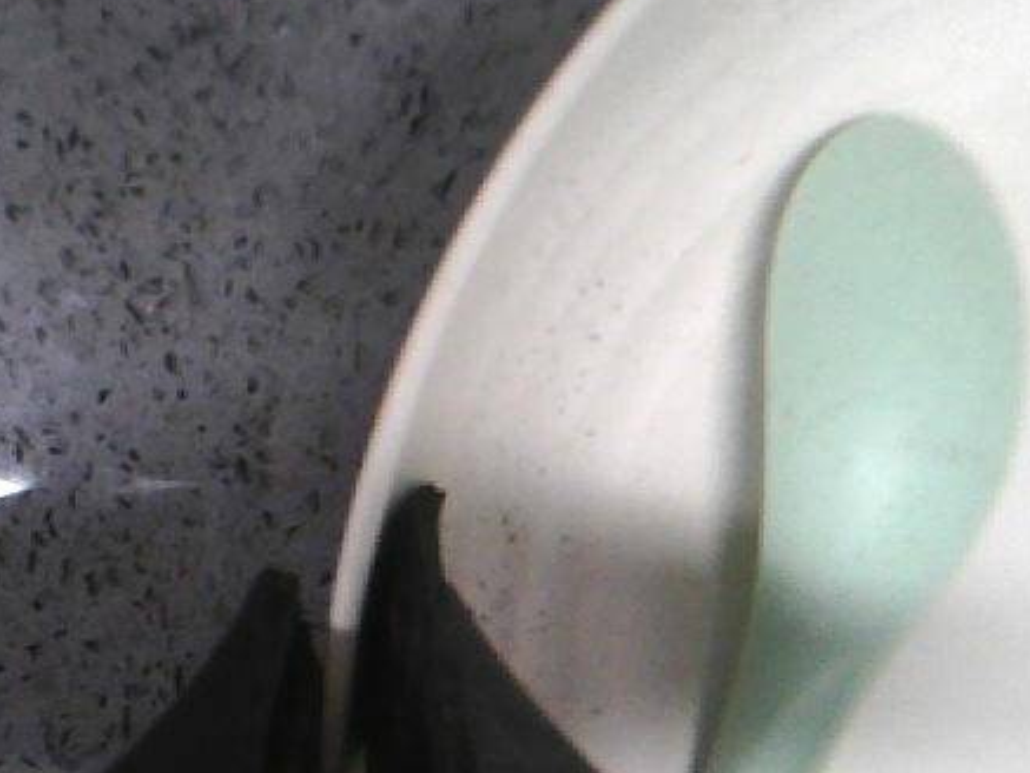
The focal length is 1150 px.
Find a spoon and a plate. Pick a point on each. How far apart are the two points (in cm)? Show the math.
Spoon: at (894, 305), depth ≈ 16.1 cm
Plate: at (576, 387), depth ≈ 15.4 cm
Offset across the image ≈ 4.7 cm
Depth offset = 16.1 - 15.4 = 0.7 cm
Straight-line distance = √(offset across the image² + depth offset²) = √(4.7² + 0.7²) = 4.8 cm
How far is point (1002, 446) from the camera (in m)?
0.166
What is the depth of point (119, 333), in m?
0.144
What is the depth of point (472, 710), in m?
0.091
